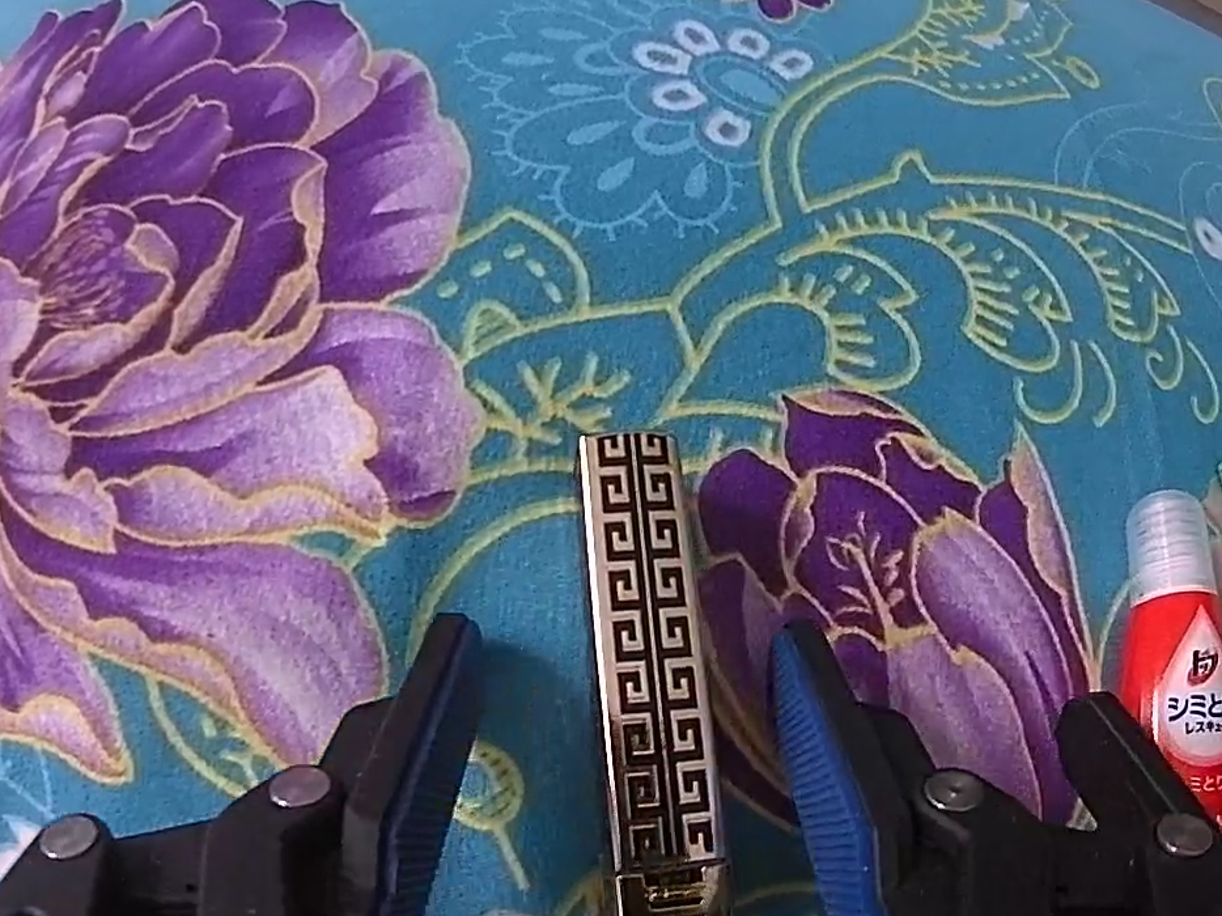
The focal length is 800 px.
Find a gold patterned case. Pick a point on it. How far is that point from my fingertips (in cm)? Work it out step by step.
Where the fingertips would meet: pixel (617, 634), depth ~ 13.1 cm
Gold patterned case: pixel (653, 682), depth ~ 10.6 cm
Ahead = object depth - fingertip depth = 10.6 - 13.1 = -2.5 cm
Right of the fingertips ~ 0.5 cm
Down from the fingertips ~ 0.0 cm
Distance = sqrt(ahead**2 + right**2 + down**2) = sqrt((-2.5)**2 + 0.5**2 + 0.0**2) = 2.5 cm
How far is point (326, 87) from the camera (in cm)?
16.8
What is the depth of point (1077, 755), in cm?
10.9
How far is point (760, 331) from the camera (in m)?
0.153
